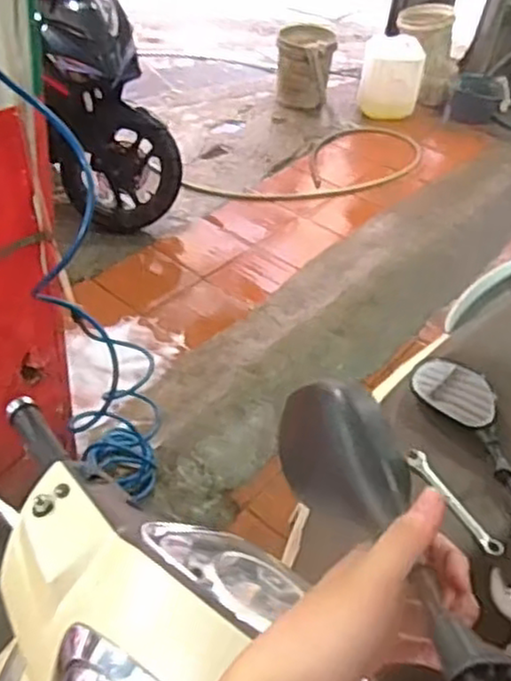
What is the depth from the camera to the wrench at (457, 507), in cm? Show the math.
Edges: (409, 452), (501, 556)
True size across the line of sight ≈ 18.7 cm
Size in pixels = √((501 − 409)² + (556 − 452)²) = 139 px
Focal length ≈ 700 px
Distance from the camera = focal length × true size / size in pixels = 700 × 18.7 / 139 = 94.2 cm
